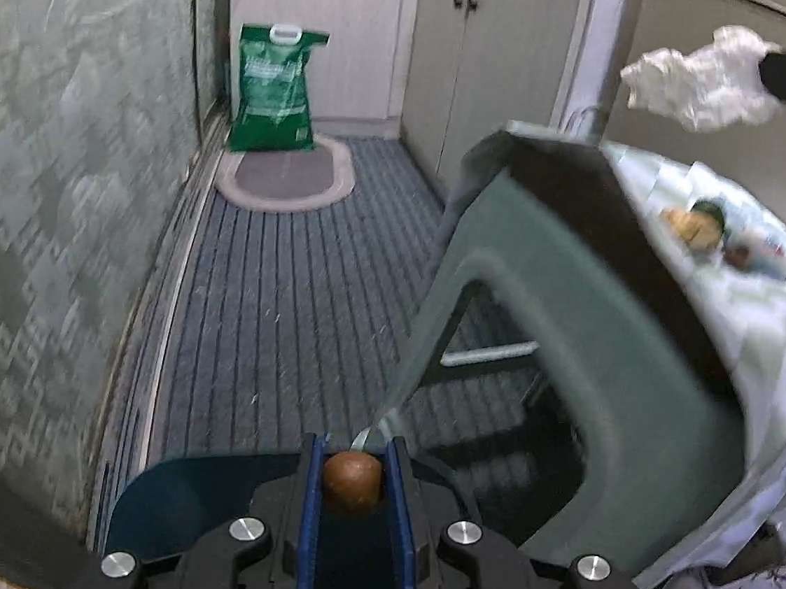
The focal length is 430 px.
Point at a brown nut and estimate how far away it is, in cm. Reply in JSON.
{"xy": [353, 481], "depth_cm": 11.0}
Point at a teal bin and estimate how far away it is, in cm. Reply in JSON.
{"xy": [190, 506], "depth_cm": 26.6}
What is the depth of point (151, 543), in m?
0.250
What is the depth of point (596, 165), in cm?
16.8
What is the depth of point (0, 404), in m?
0.231
